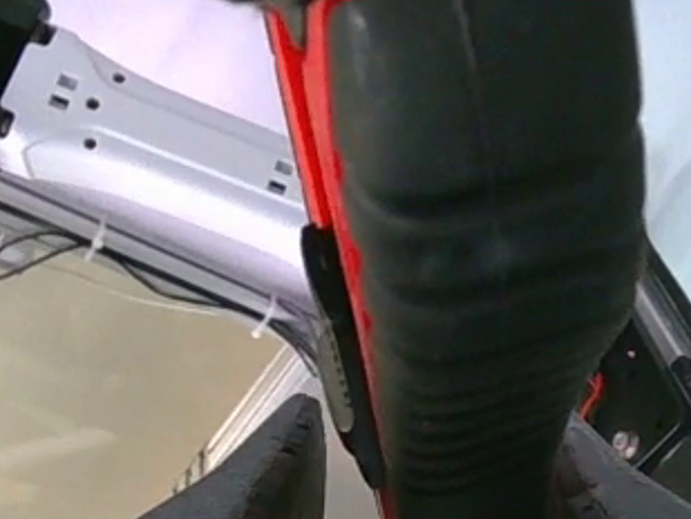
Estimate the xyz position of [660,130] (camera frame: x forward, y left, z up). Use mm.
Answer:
(589, -197, 80)

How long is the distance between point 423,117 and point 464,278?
0.01m

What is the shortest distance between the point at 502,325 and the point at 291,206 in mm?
408

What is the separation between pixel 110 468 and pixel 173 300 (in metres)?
0.27

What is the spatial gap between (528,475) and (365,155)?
0.05m

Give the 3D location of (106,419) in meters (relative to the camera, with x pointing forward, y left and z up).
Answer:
(0.979, 0.236, -0.160)

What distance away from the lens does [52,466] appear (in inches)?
39.05

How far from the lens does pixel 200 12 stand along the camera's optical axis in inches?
29.50

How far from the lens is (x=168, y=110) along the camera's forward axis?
46.2cm

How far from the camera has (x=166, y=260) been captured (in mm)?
831

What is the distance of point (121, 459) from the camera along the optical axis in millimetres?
1011

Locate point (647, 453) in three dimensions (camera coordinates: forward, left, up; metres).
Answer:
(0.480, -0.156, -0.099)

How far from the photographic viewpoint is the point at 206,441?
40.52 inches

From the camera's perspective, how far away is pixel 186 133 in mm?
460

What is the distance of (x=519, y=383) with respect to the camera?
2.54 inches

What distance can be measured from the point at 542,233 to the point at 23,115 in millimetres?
424

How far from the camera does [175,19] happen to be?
747 mm

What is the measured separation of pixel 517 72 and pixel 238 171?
418mm
